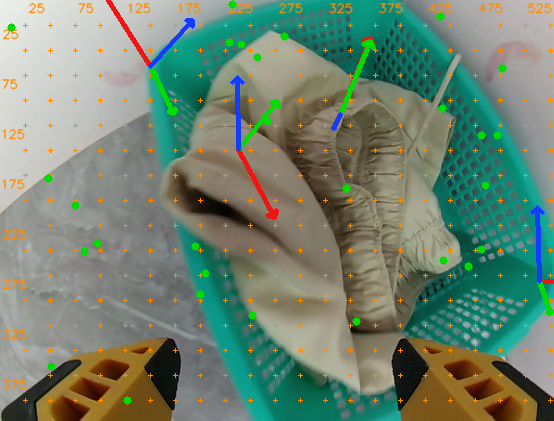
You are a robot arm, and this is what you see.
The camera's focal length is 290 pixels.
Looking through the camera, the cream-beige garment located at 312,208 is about 0.177m away.
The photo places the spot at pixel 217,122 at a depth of 0.201m.
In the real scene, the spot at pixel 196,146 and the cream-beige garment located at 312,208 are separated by 0.081m, point to point.
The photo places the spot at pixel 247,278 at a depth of 0.173m.
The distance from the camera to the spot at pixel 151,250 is 0.281m.
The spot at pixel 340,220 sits 0.211m from the camera.
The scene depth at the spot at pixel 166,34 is 0.241m.
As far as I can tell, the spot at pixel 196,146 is 0.171m from the camera.
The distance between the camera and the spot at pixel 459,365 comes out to 0.067m.
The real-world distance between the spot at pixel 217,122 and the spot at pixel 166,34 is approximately 0.148m.
